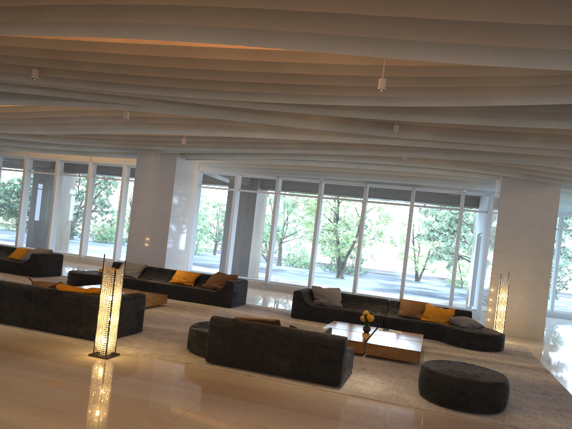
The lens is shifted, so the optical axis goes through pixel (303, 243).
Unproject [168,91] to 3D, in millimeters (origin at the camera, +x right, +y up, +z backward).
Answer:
(-1966, 2223, -7257)

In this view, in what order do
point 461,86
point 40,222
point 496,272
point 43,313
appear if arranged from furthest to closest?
point 40,222 > point 496,272 > point 43,313 > point 461,86

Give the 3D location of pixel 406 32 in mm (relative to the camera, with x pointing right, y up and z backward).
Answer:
(967, 1960, -4614)

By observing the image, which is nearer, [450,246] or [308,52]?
[308,52]

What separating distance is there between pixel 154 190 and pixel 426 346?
341 inches

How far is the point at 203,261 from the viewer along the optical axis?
16166 millimetres

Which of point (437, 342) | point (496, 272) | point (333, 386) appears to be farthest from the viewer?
point (496, 272)

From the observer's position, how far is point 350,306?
34.2 feet

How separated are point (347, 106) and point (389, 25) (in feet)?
8.61

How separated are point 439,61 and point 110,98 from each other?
18.1 ft

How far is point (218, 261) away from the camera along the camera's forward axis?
16035mm

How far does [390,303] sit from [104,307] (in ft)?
20.3

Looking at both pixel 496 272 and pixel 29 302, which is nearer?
pixel 29 302

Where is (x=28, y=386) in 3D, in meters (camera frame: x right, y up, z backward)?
(-2.51, -1.32, -4.54)

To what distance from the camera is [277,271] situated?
15493 mm

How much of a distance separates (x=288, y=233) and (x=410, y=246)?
12.3 feet

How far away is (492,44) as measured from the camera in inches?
178

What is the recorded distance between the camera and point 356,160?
36.4 ft

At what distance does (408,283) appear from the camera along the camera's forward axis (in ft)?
47.4

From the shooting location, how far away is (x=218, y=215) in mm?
16085

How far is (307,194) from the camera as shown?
1531 centimetres

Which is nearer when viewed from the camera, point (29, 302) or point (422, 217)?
point (29, 302)

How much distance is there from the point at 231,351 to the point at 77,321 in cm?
220
